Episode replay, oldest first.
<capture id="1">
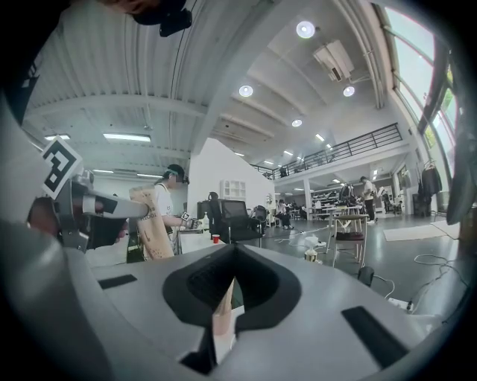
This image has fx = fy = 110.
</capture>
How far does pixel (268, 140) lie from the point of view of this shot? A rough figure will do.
I'd say 7.5 metres.
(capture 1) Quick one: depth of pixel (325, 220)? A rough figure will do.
About 4.7 metres from the camera.
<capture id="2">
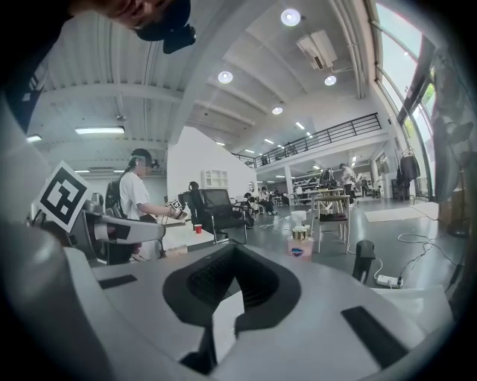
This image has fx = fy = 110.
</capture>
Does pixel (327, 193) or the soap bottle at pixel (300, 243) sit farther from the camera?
That would be pixel (327, 193).
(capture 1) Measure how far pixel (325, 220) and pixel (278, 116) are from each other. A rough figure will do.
Roughly 6.1 metres in a straight line.
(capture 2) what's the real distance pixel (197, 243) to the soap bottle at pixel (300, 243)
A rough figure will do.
roughly 0.8 metres
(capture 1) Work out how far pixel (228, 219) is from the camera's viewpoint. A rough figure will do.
1.9 metres from the camera.
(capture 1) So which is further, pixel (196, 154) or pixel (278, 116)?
The farther one is pixel (278, 116).
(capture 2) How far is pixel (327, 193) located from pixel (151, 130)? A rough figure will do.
Looks like 3.9 metres.
